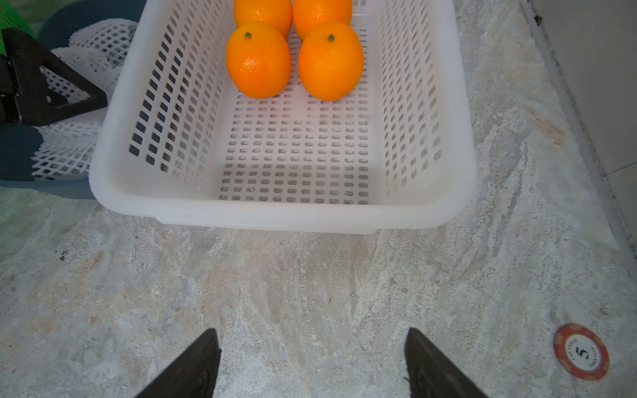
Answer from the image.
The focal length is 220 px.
To get the white basket at pixel <209, 156> onto the orange at pixel <257, 51>, is the required image direction down or up?
up
Can you tell me if the orange at pixel <257, 51> is too wide for a gripper that opens to 30 mm? True or false?
True
Which side of the image should the white basket at pixel <209, 156> move toward to become horizontally centred?
right
